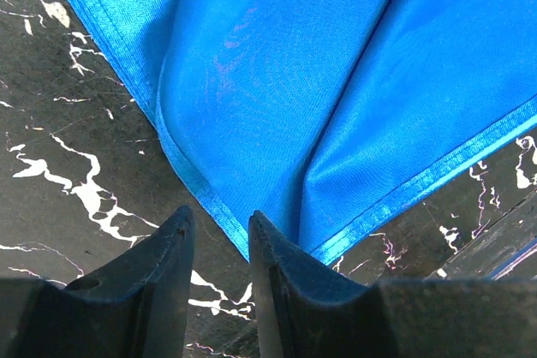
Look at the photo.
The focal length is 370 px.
How far left or right should I steer the arm to line up with the cloth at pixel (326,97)?
A. 5.0cm to the left
B. 5.0cm to the right
-> B
What distance separates the cloth from the camera?
A. 9.1cm
B. 32.8cm
C. 17.3cm
D. 62.0cm
-> C
